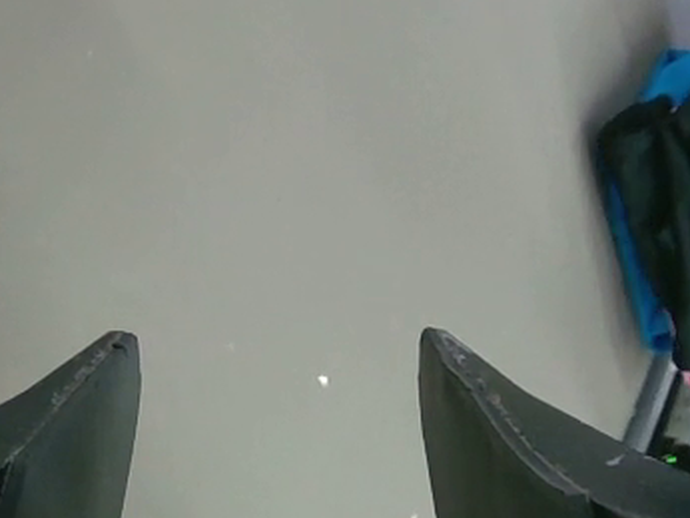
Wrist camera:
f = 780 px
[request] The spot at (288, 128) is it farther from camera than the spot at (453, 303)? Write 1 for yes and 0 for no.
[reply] 0
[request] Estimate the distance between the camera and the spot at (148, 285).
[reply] 258 millimeters.
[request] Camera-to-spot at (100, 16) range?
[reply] 239 millimeters.
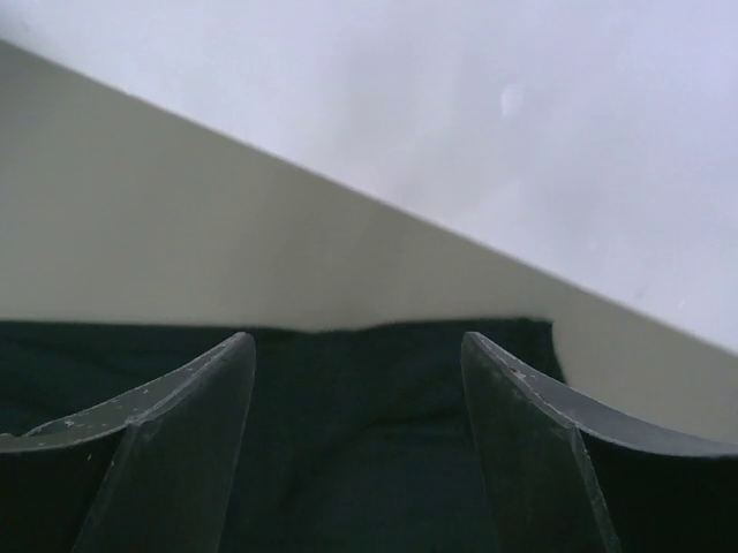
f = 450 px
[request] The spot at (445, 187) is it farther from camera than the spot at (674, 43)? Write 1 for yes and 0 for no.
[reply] 1
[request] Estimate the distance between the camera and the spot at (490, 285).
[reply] 392 millimeters.
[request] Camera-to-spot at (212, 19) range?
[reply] 300 millimeters.
